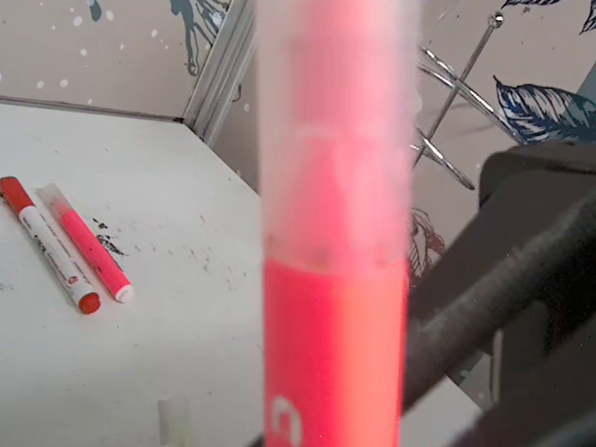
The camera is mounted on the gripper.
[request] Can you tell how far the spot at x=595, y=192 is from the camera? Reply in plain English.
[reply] The camera sees the spot at x=595, y=192 at a depth of 9.2 cm.
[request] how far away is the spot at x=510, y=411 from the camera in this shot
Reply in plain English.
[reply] The spot at x=510, y=411 sits 6.5 cm from the camera.
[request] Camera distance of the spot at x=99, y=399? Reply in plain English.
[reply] The spot at x=99, y=399 lies at roughly 38.5 cm from the camera.
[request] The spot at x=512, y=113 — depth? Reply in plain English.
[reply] Along the camera's viewing axis, the spot at x=512, y=113 is 65.9 cm out.
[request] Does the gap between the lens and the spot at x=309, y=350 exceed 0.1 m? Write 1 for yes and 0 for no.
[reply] 0
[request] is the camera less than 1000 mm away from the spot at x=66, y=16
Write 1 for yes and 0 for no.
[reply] 1
